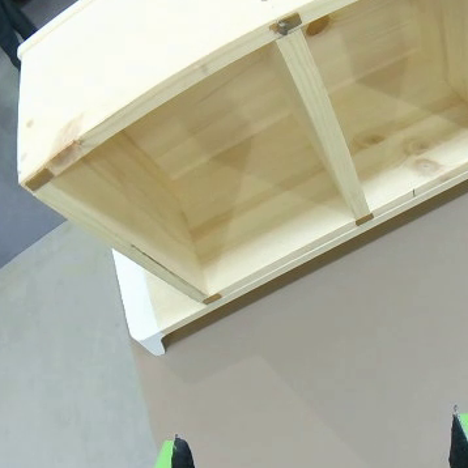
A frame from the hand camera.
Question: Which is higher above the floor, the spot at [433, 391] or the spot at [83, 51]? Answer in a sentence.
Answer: Of the spot at [433, 391] and the spot at [83, 51], the spot at [83, 51] is higher.

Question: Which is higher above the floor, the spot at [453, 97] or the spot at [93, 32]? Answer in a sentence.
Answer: The one that's higher is the spot at [93, 32].

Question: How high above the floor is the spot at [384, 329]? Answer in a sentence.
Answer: The spot at [384, 329] is 0.0 cm above the floor.

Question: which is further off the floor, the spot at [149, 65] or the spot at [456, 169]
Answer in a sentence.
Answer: The one that's higher is the spot at [149, 65].

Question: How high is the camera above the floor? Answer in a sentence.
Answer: The camera is 51.1 cm above the floor.

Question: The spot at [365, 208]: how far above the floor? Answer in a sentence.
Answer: Relative to the floor, the height of the spot at [365, 208] is 7.8 cm.

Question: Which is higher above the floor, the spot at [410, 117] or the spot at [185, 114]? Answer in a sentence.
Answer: Of the spot at [410, 117] and the spot at [185, 114], the spot at [185, 114] is higher.

